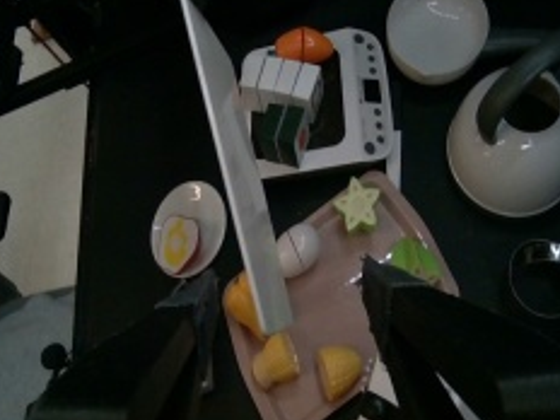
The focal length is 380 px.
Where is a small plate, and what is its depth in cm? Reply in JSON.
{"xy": [199, 203], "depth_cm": 47.9}
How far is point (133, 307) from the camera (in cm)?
46.4
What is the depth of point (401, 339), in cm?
12.1
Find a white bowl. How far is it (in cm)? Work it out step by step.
Pixel: (438, 27)
Edge pixels: (390, 7), (480, 52)
Size in the image = √((480 - 390)² + (52 - 7)²) = 101 px
Real size ≈ 11.3 cm
Distance from the camera = focal length × real size / size in the image = 380 × 11.3 / 101 = 42.5 cm
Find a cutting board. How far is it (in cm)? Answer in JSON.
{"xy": [327, 293], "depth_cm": 40.7}
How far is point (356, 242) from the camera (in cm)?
41.7
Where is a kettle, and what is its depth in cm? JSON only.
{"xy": [515, 136], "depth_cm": 34.9}
